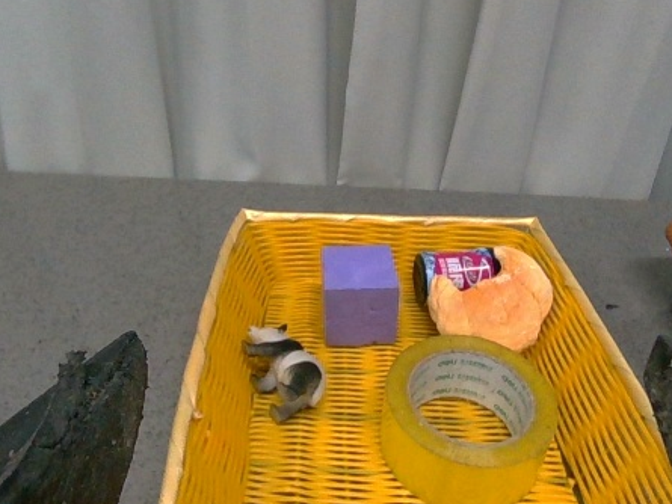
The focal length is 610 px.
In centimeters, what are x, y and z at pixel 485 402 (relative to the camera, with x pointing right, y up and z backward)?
(10.8, -10.8, -43.5)

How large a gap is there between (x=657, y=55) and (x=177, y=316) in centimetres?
55.6

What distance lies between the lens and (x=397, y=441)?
0.37 metres

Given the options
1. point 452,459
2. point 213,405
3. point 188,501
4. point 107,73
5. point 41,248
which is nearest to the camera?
point 188,501

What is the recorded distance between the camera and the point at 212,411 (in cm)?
36.8

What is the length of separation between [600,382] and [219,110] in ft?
1.59

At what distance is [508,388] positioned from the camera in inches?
16.21

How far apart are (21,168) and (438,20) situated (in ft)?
1.68

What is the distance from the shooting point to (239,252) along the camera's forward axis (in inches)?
20.02

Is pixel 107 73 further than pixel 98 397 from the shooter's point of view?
Yes

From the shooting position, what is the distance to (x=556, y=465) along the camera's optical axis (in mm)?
403

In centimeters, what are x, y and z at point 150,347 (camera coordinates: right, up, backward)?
(-14.9, -7.7, -48.3)

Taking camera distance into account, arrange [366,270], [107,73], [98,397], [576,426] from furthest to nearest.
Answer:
1. [107,73]
2. [366,270]
3. [576,426]
4. [98,397]

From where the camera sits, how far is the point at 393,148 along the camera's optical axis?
0.69 metres

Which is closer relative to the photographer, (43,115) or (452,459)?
(452,459)

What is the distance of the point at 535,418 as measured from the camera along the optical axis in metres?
0.37

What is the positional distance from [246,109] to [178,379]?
0.34 meters

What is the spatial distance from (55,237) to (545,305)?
18.47 inches

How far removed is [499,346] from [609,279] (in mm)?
231

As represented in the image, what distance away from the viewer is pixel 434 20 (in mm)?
618

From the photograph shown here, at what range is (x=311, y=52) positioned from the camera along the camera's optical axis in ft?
2.05

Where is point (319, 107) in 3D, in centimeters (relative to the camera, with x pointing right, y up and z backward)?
(-1.8, 15.9, -66.2)

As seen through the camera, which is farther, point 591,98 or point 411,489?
point 591,98
